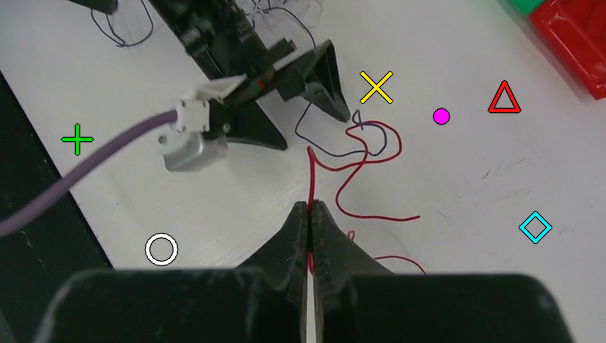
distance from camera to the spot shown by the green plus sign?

I'd say 41.9 cm.

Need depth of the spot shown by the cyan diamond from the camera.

About 36.7 cm from the camera.

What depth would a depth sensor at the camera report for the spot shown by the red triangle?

It's about 38.3 cm away.

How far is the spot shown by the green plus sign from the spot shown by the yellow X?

About 37.1 cm.

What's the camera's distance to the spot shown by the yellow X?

Its depth is about 39.5 cm.

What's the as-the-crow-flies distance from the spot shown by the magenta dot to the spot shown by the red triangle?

Looks like 7.8 cm.

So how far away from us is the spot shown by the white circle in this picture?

Maybe 39.8 cm.

